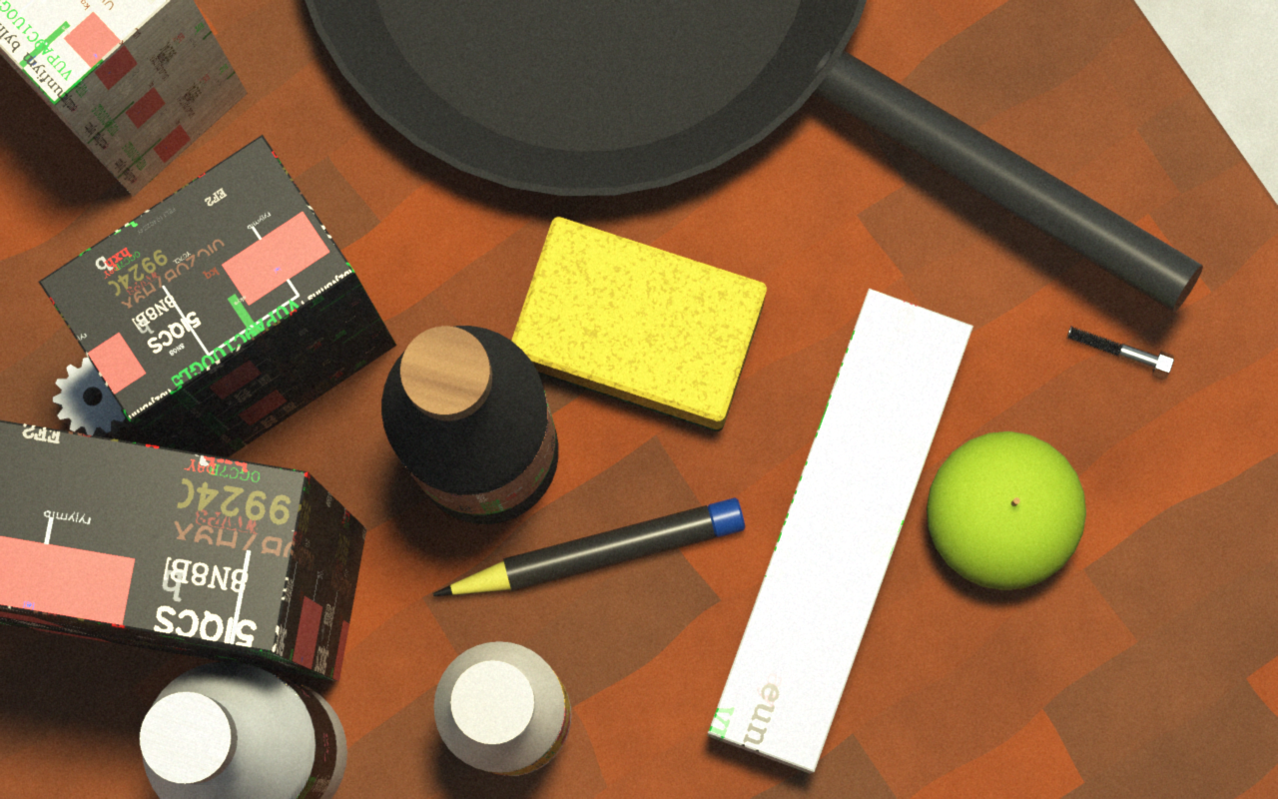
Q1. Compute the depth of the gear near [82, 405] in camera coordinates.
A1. 1.27 metres.

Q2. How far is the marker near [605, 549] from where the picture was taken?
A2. 1.27 metres.

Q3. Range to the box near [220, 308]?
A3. 1.12 metres.

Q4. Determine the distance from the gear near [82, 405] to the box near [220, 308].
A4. 0.17 metres.

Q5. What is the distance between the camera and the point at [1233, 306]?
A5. 1.29 metres.

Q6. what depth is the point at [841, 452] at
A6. 1.25 metres.

